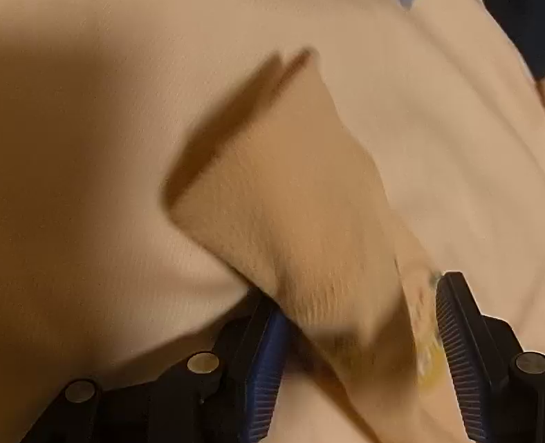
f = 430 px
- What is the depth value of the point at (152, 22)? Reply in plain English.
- From where the picture was taken, the point at (152, 22) is about 9.9 cm away.
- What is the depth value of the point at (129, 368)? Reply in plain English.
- From where the picture was taken, the point at (129, 368) is about 9.0 cm away.
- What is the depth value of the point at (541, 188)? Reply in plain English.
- From where the picture was taken, the point at (541, 188) is about 25.9 cm away.
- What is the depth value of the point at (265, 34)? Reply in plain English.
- From where the picture was taken, the point at (265, 34) is about 12.3 cm away.
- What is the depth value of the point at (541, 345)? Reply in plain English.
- From where the picture was taken, the point at (541, 345) is about 24.1 cm away.
